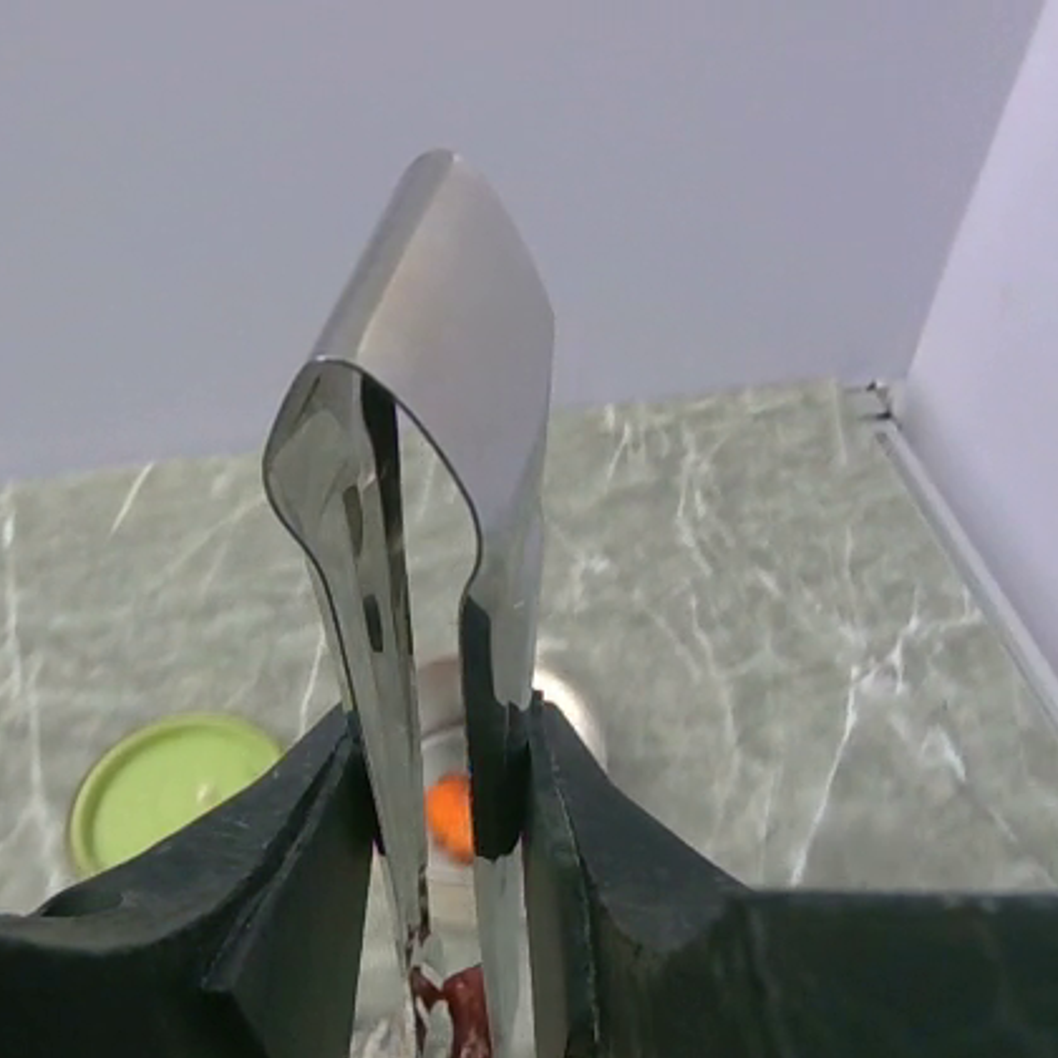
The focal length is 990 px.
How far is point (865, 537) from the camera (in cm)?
59.8
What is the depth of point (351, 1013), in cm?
11.9
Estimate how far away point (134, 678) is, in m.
0.544
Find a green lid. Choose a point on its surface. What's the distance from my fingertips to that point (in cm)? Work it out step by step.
Where the fingertips would meet: pixel (447, 722), depth: about 14.9 cm
Green lid: pixel (180, 767), depth: about 49.6 cm
Forward = object depth - fingertip depth = 49.6 - 14.9 = 34.7 cm
Right of the fingertips: about -14.6 cm
Down from the fingertips: about 6.6 cm
Straight-line distance = sqrt(forward^2 + right^2 + down^2) = sqrt(34.7^2 + (-14.6)^2 + 6.6^2) = 38.2 cm
